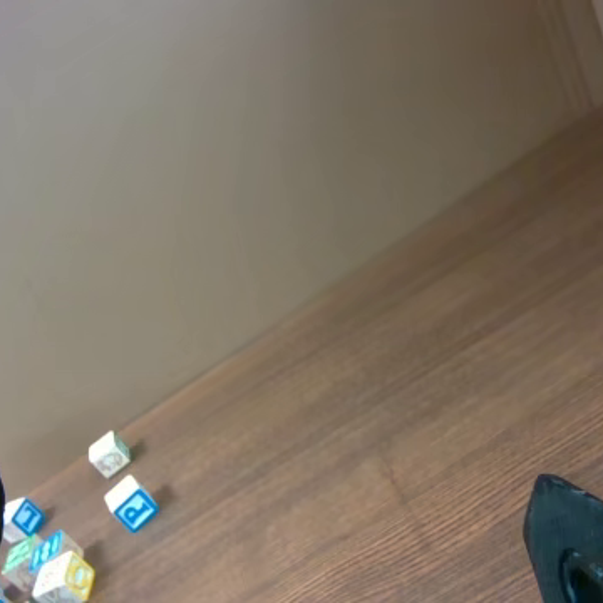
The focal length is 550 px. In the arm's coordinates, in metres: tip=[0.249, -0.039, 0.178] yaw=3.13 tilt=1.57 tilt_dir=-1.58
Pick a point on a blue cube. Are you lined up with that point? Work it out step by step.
Blue cube: at (131, 505)
Spot straight below the gripper: below the image
Offset right in the image ≈ -0.239 m
Offset up in the image ≈ 0.267 m
Image right, in the arm's axes = (cos(yaw), sin(yaw)) = (cos(3.13), sin(3.13)) = (-1.000, 0.012)
Image up, in the arm's axes = (-sin(yaw), cos(yaw)) = (-0.012, -1.000)
Move = offset right × image right + offset up × image up = -0.239 × (-1.000, 0.012) + 0.267 × (-0.012, -1.000) = (0.236, -0.270) m
New position = tip + move = (0.249, -0.039) + (0.236, -0.270) = (0.485, -0.309) m
Length of the move = √(0.236² + (-0.270)²) = 0.359 m
Lined up (within 0.02 m)? 0.359 ≥ 0.02, so no
